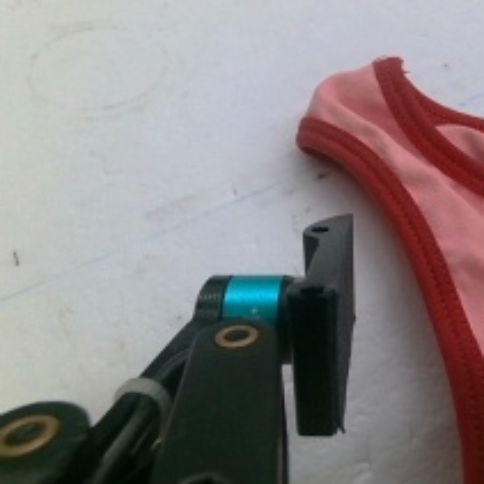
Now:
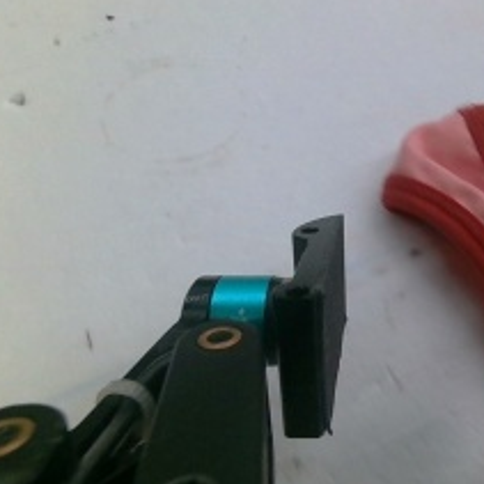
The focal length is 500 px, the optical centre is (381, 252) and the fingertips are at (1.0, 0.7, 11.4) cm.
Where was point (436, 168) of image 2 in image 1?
[344, 111]
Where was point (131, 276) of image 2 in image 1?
[57, 204]
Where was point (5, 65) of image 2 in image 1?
out of view
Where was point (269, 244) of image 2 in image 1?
[189, 175]
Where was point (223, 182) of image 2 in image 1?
[145, 125]
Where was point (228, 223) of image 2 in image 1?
[149, 158]
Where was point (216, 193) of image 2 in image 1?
[138, 134]
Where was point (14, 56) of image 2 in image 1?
out of view
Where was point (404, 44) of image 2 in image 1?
[316, 5]
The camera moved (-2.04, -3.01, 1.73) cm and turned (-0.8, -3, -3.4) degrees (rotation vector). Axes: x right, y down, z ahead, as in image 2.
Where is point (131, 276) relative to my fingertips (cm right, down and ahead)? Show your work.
Match in image 1: (57, 204)
Lens distortion: small
Corrected for the turn = (57, 204) rotated by (0.8, 3, 3.4) degrees = (96, 181)
Parallax in y = 181 - 276 = -95 px
Pixels from centre = 181 - 252 = -71 px
Depth = (focal length · move down - pixels from centre · move ahead) / parallax = (500 · (-3.01) - (-71) · 1.73) / (-95) = (-1505 - (-122.83)) / (-95) = -1382.17 / (-95) = 14.5 cm
Right of the camera = (x - centre x) · depth / focal length = (131 - 381) · 14.5 / 500 = -7.2 cm
Down from the camera = (y - centre y) · depth / focal length = (276 - 252) · 14.5 / 500 = 0.7 cm
Offset = (right, down, depth) - fingertips = (-7.2, 0.7, 14.5) - (1.0, 0.7, 11.4) = (-8.2, 0.0, 3.1) cm
Between the fingers? no
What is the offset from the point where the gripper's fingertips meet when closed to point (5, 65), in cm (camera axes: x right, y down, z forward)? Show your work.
Match in image 1: out of view, so can't triangulate
Depth by eye ≈ 18.4 cm
Right of the camera ≈ -14.0 cm
Down from the camera ≈ -7.0 cm
Offset = (right, down, depth) - fingertips = (-14.0, -7.0, 18.4) - (1.0, 0.7, 11.4) = (-15.0, -7.7, 7.0) cm
Between the fingers? no
